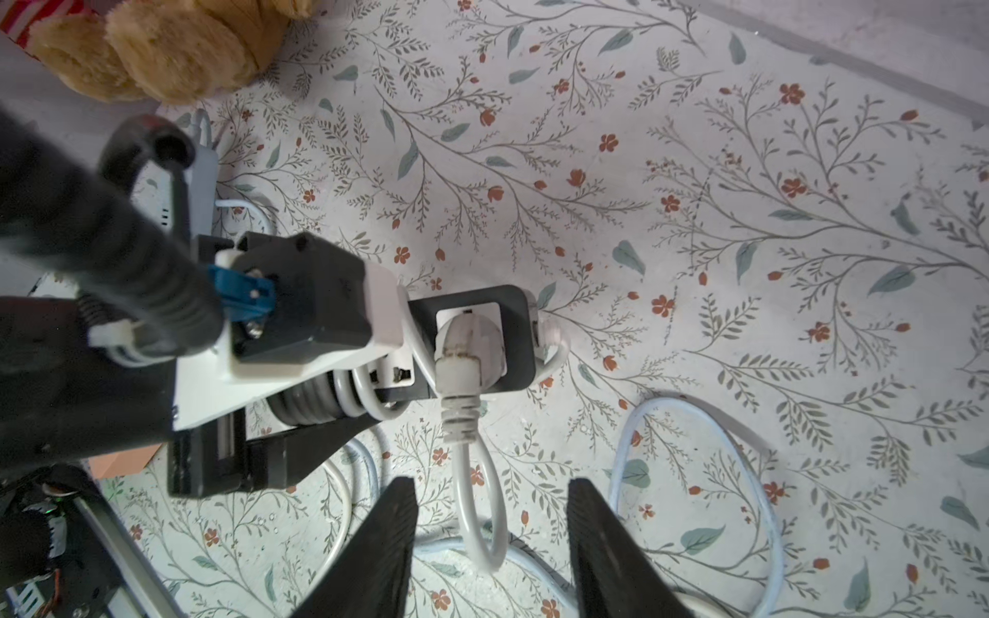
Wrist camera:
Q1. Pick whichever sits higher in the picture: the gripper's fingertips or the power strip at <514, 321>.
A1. the power strip at <514, 321>

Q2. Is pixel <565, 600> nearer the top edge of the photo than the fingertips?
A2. no

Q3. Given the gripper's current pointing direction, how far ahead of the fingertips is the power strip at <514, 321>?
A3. 3.1 inches

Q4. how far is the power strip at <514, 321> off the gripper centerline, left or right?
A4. right by 0.4 inches

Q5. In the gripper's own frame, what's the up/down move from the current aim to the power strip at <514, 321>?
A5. up by 0.3 inches

